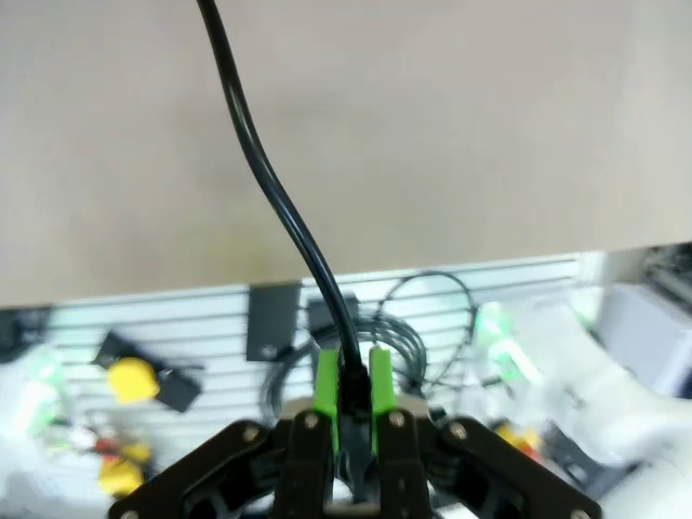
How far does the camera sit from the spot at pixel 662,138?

Maybe 30.4 cm.

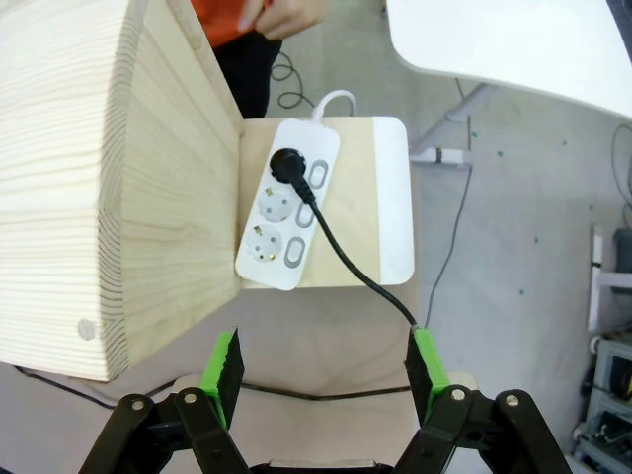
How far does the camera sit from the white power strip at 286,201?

Maybe 36.6 cm.

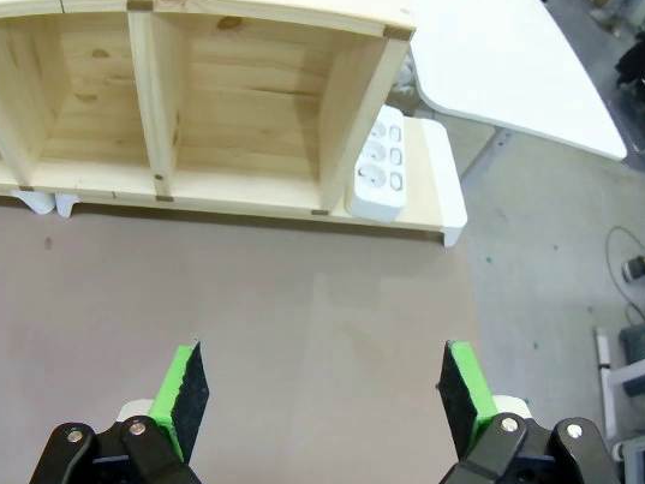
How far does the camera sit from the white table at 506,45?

Maybe 99.2 cm.

